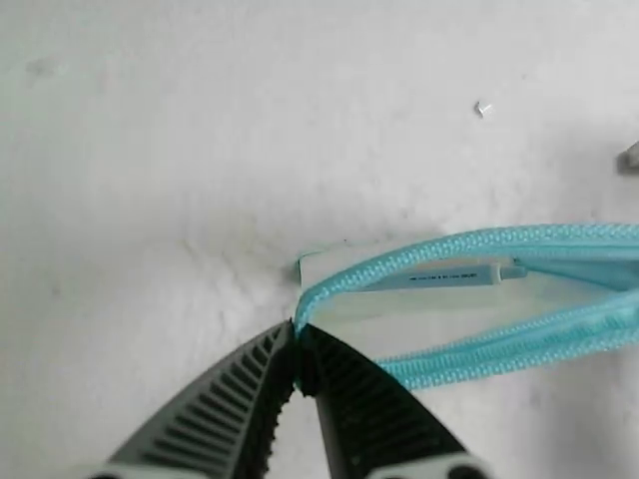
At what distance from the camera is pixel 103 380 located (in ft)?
0.96

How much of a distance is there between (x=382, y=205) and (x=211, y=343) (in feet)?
0.48

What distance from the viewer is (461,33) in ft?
1.06

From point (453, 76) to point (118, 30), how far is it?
238mm

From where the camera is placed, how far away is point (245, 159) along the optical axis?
31.2 centimetres

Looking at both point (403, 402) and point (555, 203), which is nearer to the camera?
point (403, 402)

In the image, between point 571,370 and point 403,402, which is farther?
point 571,370

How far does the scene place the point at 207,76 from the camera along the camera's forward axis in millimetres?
318

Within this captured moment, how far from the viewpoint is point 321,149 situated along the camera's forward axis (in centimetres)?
31.4

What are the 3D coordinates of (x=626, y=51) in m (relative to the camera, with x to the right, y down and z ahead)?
(0.228, -0.131, 0.324)

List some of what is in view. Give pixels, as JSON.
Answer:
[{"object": "white pen", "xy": [439, 276]}]

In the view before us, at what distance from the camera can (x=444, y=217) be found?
1.015 ft

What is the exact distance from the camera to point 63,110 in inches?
12.35

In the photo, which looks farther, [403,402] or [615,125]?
[615,125]

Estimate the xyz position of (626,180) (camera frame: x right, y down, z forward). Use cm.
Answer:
(21.9, -3.7, 31.3)

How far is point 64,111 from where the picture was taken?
1.029 feet

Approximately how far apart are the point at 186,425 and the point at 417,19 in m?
0.32

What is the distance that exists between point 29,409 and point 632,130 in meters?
0.45
